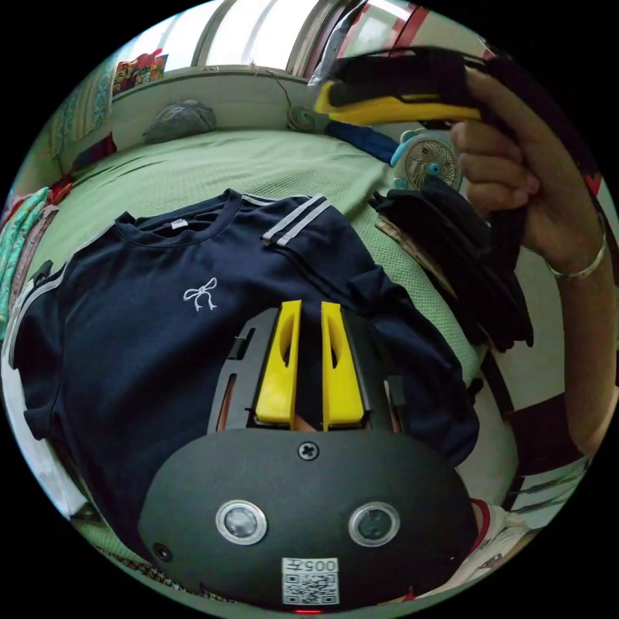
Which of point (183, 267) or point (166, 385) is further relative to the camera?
point (183, 267)

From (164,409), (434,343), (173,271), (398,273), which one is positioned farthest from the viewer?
(398,273)

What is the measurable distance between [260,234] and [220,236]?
0.182 feet

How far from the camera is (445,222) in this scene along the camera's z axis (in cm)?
23.1

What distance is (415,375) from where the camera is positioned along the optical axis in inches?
7.60

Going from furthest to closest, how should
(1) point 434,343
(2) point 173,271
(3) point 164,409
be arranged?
(1) point 434,343 → (2) point 173,271 → (3) point 164,409

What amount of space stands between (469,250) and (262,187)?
40.0cm

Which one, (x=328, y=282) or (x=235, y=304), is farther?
(x=328, y=282)

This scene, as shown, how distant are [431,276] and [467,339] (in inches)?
5.40

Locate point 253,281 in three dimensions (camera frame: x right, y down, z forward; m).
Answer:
(-0.061, -0.034, 0.180)

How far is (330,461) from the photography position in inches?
1.76

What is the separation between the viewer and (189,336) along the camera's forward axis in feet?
0.476

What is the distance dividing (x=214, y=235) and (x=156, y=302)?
0.381 feet

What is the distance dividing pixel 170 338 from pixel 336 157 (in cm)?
84.6

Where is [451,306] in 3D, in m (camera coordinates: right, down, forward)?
(0.256, -0.014, 0.278)

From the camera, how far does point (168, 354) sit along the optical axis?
13.2cm

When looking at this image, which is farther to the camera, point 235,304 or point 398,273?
point 398,273

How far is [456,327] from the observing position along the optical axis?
264 millimetres

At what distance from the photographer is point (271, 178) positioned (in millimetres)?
330

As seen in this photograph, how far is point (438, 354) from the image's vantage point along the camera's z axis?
200 millimetres

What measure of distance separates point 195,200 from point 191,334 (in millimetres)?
260

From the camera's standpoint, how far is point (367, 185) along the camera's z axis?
391 millimetres

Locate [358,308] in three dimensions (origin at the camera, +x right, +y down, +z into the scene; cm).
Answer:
(5.6, -0.7, 21.8)
